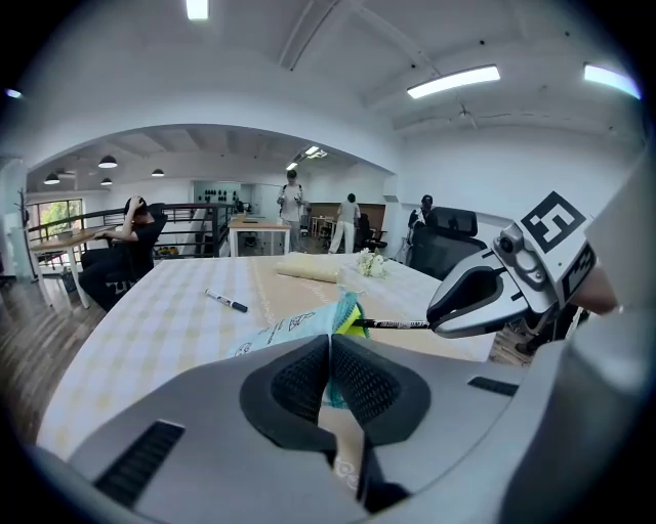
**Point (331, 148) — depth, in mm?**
Roughly 2493 millimeters from the viewpoint.

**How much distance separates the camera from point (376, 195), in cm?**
Close to 397.8 centimeters.

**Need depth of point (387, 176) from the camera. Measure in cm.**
Point (387, 176) sits about 348.1 centimeters away.

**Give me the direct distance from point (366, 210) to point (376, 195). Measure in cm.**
It's about 53.8 centimeters.

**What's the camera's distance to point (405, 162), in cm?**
Looks like 311.3 centimeters.

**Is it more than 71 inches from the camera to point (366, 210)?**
Yep

